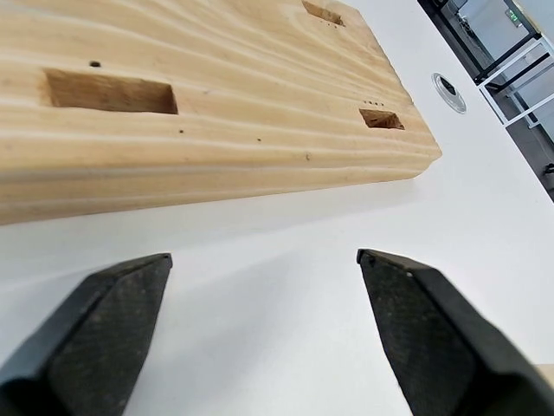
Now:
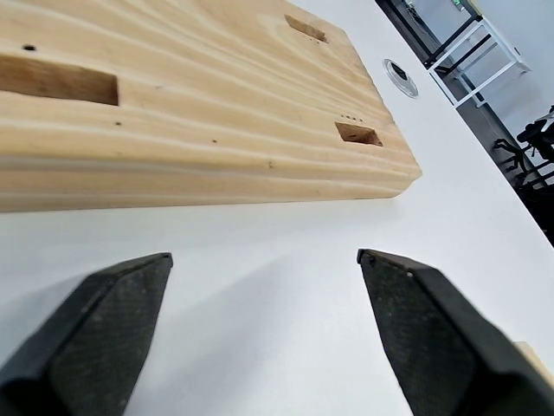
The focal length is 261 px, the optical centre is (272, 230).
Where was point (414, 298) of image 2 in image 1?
on the gripper
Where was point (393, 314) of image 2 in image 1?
on the gripper
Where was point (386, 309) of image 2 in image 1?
on the gripper
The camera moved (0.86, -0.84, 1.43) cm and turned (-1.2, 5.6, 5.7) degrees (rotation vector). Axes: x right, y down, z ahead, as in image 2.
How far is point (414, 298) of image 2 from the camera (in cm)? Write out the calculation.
In image 1: it moves with the camera, so can't triangulate
Depth by eye ≈ 6.8 cm
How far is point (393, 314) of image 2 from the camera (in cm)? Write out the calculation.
In image 1: it moves with the camera, so can't triangulate
Depth by eye ≈ 7.8 cm
